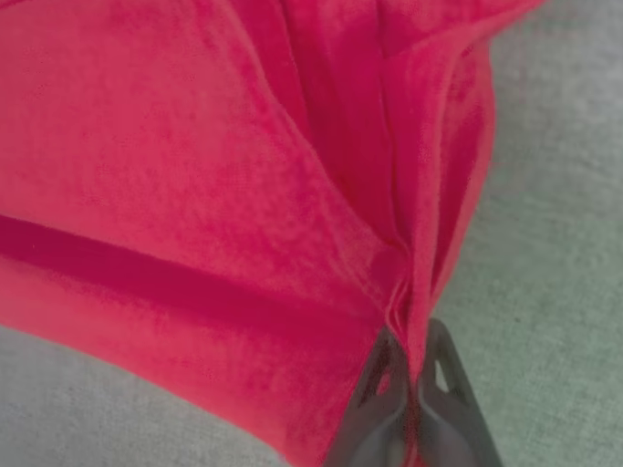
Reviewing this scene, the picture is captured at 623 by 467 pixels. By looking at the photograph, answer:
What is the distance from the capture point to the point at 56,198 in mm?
145

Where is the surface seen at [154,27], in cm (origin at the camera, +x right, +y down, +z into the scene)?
(-3.8, -5.2, 12.5)

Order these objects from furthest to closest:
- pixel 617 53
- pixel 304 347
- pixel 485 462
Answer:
pixel 304 347 > pixel 617 53 > pixel 485 462

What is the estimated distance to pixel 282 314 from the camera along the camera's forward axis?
12.7 cm

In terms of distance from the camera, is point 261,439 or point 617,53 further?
point 261,439

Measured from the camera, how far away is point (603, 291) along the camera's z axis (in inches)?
4.01

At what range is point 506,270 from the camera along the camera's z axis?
10.9 cm

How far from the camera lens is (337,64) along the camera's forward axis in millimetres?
108

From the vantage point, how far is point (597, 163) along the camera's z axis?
99 mm

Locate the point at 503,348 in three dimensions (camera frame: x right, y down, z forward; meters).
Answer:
(0.051, 0.031, 0.113)

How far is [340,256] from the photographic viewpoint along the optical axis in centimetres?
11.7

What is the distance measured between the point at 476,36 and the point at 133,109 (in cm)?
9.0

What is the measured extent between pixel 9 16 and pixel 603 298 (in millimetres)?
174

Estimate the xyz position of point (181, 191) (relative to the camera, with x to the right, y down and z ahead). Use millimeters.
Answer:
(-34, -11, 131)

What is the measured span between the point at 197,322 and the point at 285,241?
3.4 centimetres

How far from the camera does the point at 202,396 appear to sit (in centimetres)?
13.7

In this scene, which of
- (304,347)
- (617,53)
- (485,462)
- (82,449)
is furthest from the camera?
(82,449)

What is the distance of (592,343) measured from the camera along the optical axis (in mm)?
105

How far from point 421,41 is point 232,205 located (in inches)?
2.48

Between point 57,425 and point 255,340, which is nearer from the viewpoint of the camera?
point 255,340

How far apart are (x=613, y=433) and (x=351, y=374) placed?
0.240 feet

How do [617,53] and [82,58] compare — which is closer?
[617,53]

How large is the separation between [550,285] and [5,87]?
15.8cm
